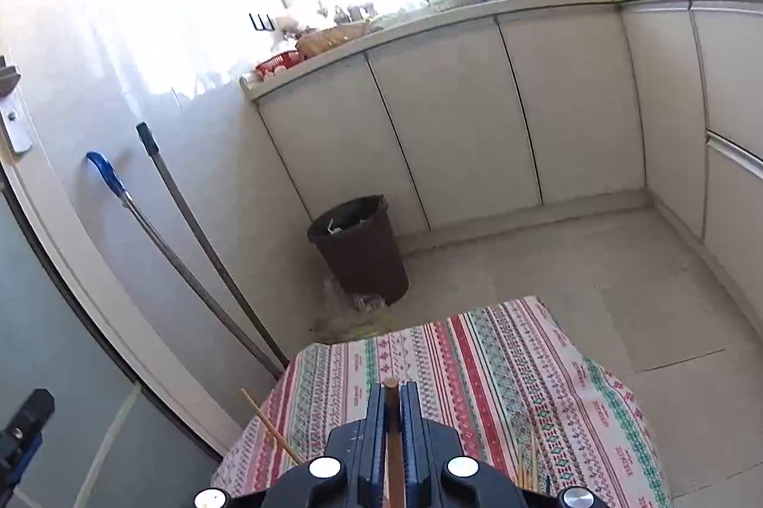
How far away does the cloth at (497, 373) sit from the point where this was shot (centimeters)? 48.8
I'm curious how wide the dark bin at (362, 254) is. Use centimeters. 21.8
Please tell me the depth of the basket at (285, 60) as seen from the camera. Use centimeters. 101.4
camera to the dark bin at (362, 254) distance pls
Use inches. 41.3
